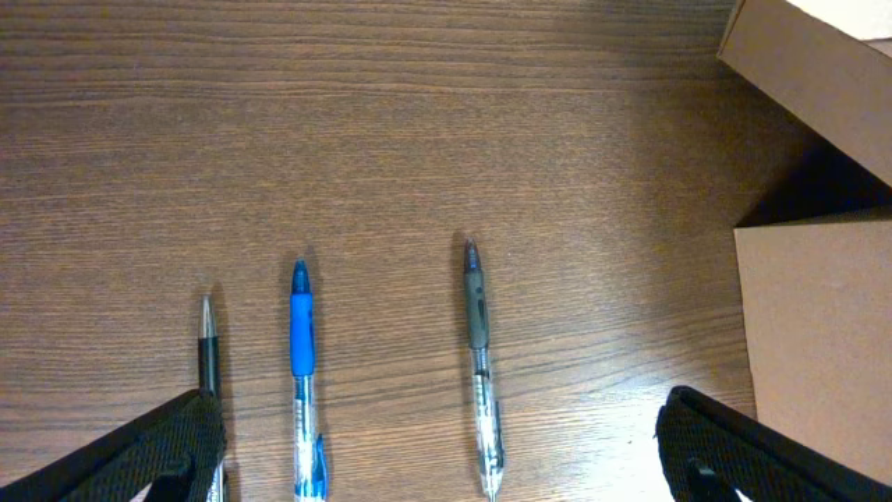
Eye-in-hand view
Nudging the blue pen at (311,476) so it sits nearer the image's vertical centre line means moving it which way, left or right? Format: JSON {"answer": "right"}
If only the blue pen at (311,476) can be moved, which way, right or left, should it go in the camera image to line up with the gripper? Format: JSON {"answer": "right"}
